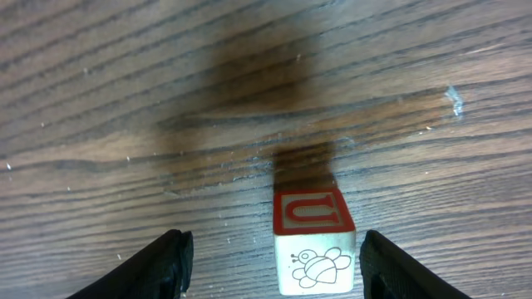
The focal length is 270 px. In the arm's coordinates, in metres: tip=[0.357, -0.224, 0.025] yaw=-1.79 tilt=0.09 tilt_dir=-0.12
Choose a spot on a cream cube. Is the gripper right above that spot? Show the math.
Cream cube: at (312, 221)
Going straight down, the gripper lands at: (265, 222)
Gap right in the image ≈ 0.018 m
Gap up in the image ≈ 0.004 m
Image right, in the arm's axes = (cos(yaw), sin(yaw)) = (cos(-1.79), sin(-1.79)) = (-0.217, -0.976)
Image up, in the arm's axes = (-sin(yaw), cos(yaw)) = (0.976, -0.217)
Move = gap right × image right + gap up × image up = 0.018 × (-0.217, -0.976) + 0.004 × (0.976, -0.217) = (0.000, -0.018) m
New position = tip + move = (0.357, -0.224) + (0.000, -0.018) = (0.357, -0.242) m
Length of the move = √(0.000² + (-0.018)²) = 0.018 m
Lined up (within 0.02 m)? 0.018 < 0.02, so yes
